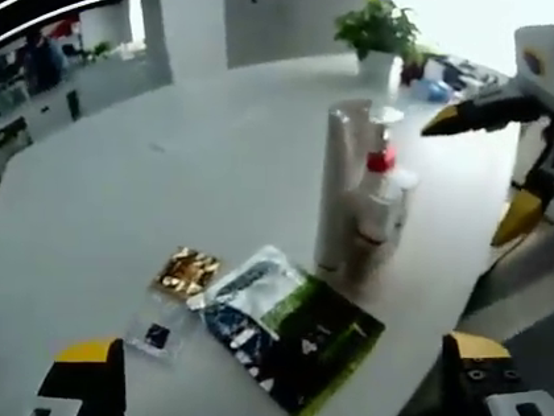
Q: The surface at <153, 406> and the surface at <189, 188>: which of them is farther from the lens?
A: the surface at <189, 188>
